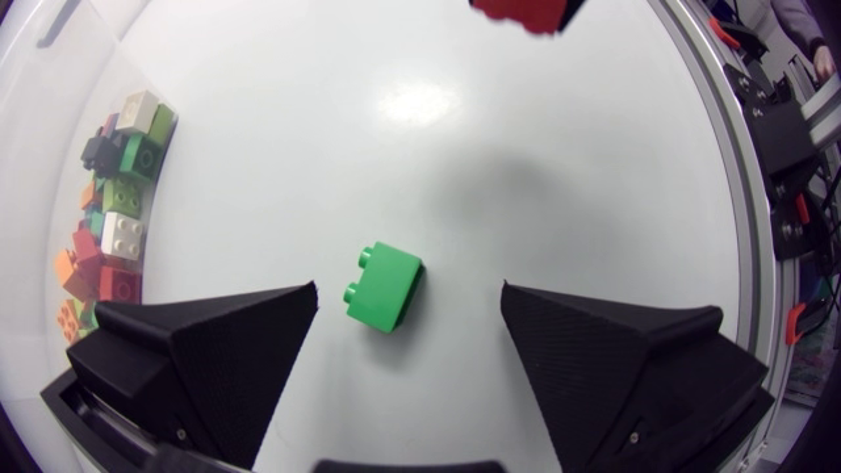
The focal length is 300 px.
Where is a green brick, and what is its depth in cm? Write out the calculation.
Location: (377, 296)
Edges: (366, 324), (397, 250)
Span in the image = √((397 - 366)² + (324 - 250)²) = 80 px
Physical span ≈ 3.1 cm
Depth = focal length · physical span / span in the image = 300 · 3.1 / 80 = 11.6 cm
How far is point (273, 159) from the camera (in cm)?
16.7
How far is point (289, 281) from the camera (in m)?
0.15
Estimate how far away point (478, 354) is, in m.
0.13
